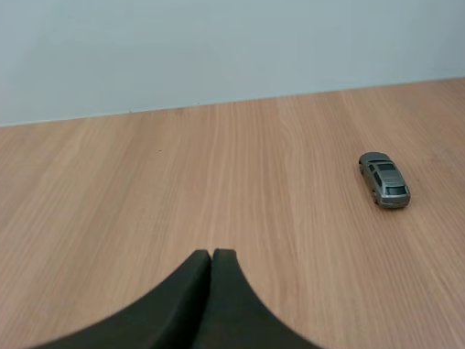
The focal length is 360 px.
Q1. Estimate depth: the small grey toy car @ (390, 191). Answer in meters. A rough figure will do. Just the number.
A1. 0.28

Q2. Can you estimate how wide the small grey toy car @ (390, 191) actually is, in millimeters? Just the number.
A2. 26

